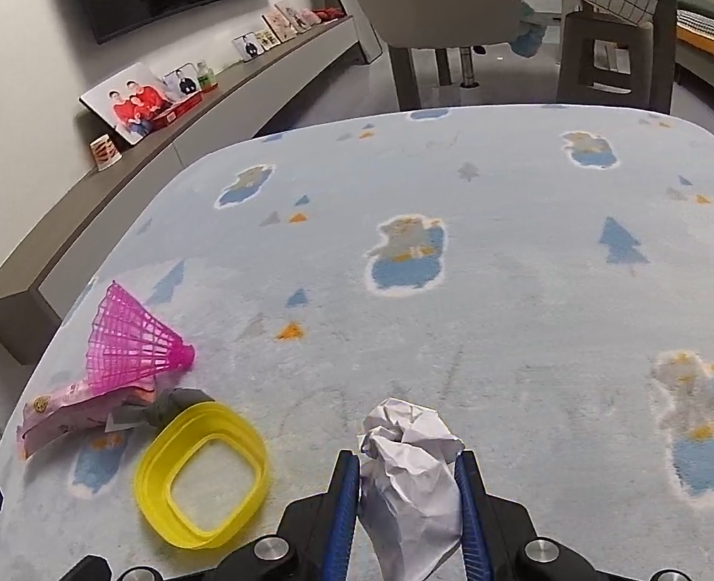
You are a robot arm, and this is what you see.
Would you say pixel (250, 315) lies more than 40 cm from where the camera is? no
camera to the crumpled white paper ball distance pls
Use centimetres. Answer in a sentence. The depth at the crumpled white paper ball is 10.0 cm.
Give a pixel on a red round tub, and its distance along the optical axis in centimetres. I don't see a red round tub.
